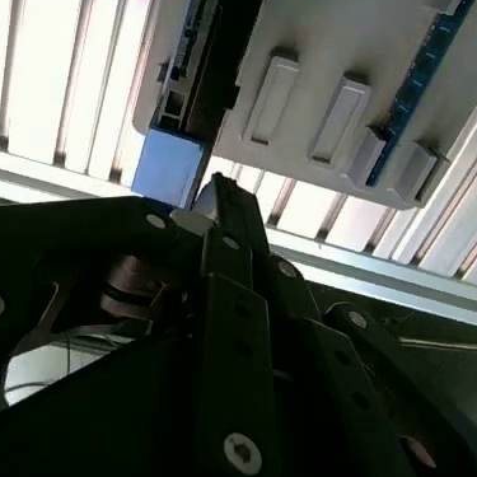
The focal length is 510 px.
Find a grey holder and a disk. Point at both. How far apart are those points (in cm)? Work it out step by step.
Grey holder: pixel (345, 19), depth ≈ 29.0 cm
Disk: pixel (167, 169), depth ≈ 18.1 cm
Difference in the image plane ≈ 14.2 cm
Depth difference = 29.0 - 18.1 = 10.9 cm
Straight-line distance = sqrt(difference in the image plane^2 + depth difference^2) = sqrt(14.2^2 + 10.9^2) = 17.9 cm
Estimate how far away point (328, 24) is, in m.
0.291
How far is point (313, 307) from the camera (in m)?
0.122
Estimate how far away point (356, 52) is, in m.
0.298
